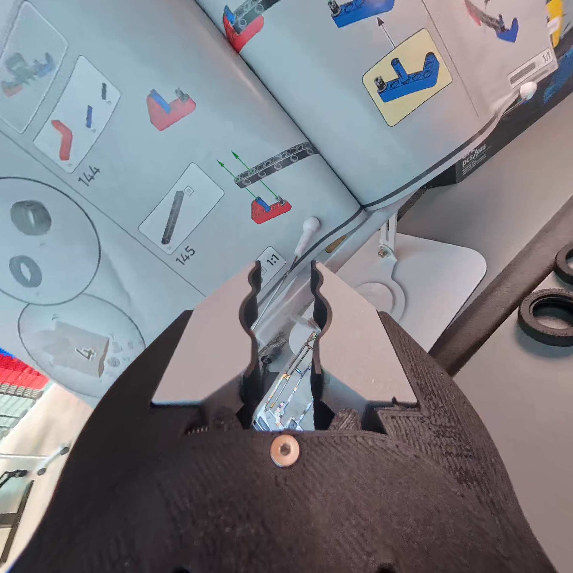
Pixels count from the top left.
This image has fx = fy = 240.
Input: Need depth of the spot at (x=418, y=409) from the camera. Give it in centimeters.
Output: The camera is 6.2 centimeters from the spot at (x=418, y=409).
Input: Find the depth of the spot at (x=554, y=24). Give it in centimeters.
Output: 19.0 centimeters.
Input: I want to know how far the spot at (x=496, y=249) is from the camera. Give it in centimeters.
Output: Somewhere near 25.8 centimeters.
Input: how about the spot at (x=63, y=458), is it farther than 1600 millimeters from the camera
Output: yes
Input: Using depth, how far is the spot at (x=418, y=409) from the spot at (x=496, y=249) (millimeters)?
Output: Approximately 284 millimeters.
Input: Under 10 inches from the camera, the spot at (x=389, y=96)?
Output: yes
